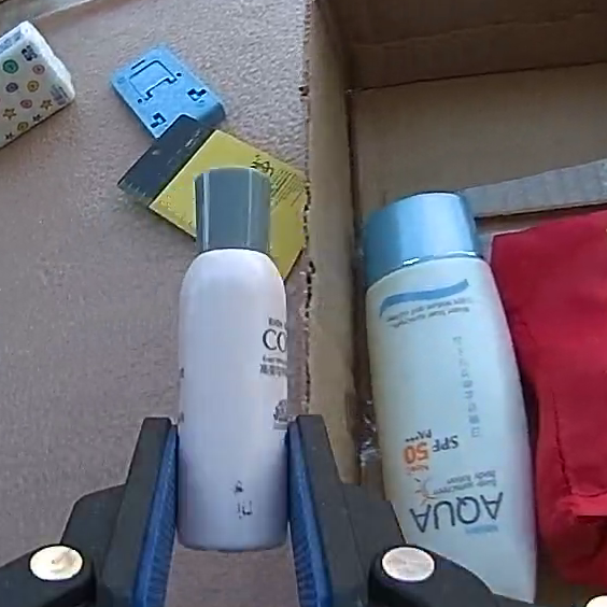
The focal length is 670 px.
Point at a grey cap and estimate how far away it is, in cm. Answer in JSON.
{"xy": [236, 192], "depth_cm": 12.3}
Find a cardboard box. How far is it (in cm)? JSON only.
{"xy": [469, 70], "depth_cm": 27.8}
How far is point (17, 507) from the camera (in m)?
0.254
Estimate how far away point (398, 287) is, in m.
0.213
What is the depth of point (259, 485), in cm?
10.6
